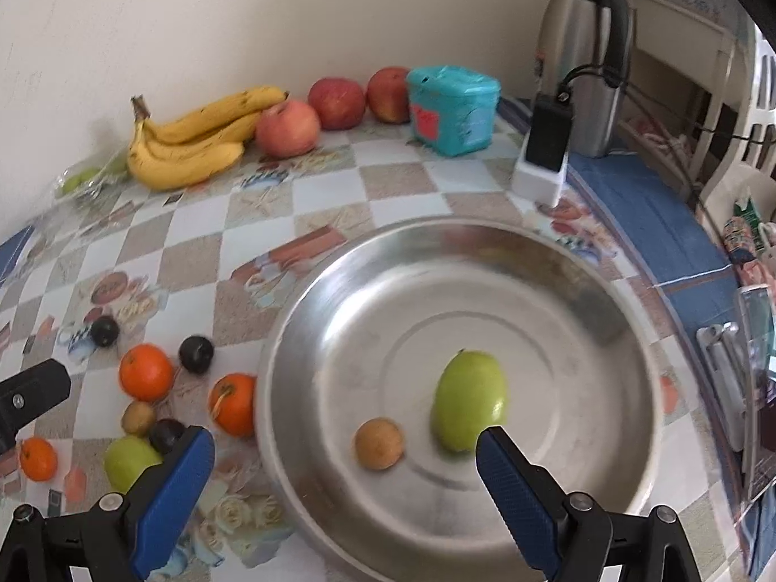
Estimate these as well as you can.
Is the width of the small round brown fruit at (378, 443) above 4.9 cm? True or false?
false
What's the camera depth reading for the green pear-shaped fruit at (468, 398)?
~15.2 cm
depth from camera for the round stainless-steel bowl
~19.7 cm
